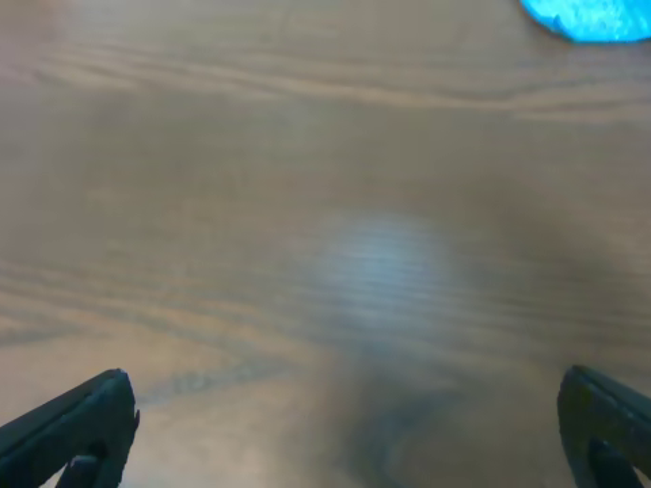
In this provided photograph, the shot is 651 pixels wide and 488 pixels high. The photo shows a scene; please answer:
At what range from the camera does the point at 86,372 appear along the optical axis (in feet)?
0.669

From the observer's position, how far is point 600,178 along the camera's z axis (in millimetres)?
245

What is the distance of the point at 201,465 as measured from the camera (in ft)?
0.590

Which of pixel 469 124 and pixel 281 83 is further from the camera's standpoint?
pixel 281 83

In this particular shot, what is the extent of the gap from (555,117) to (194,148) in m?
0.228

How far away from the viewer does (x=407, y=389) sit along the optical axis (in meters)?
0.191

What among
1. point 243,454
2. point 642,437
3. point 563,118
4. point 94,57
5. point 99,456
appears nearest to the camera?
point 642,437

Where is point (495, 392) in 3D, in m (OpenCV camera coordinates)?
(0.074, 0.064, 0.188)

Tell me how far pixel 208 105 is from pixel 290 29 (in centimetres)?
9.9

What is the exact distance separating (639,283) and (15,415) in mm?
295

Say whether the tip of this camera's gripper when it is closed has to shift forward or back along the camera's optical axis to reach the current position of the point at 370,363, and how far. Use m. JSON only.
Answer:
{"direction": "forward", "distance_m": 0.103}

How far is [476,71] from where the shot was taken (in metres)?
0.301

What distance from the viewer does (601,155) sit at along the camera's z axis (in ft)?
0.833

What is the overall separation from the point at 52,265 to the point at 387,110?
0.215m

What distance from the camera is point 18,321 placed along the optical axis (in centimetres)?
22.0

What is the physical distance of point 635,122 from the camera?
266 millimetres

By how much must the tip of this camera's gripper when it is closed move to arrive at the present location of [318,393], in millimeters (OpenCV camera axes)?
(-6, 31, 97)

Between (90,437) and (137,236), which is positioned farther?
(137,236)

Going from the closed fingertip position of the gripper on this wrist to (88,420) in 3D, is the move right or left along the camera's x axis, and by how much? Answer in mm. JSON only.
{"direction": "left", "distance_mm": 47}

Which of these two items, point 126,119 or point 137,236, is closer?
point 137,236

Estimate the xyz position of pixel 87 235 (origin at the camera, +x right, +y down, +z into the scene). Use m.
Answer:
(-0.131, -0.005, 0.247)

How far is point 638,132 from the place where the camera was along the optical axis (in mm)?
262

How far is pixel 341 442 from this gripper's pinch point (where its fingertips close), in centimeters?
9.9

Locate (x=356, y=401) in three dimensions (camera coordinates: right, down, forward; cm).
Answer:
(1.3, 6.8, 19.0)

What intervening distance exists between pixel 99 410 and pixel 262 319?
12.7 centimetres

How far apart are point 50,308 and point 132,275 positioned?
0.041 metres

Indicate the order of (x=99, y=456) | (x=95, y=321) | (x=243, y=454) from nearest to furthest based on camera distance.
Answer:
1. (x=99, y=456)
2. (x=243, y=454)
3. (x=95, y=321)
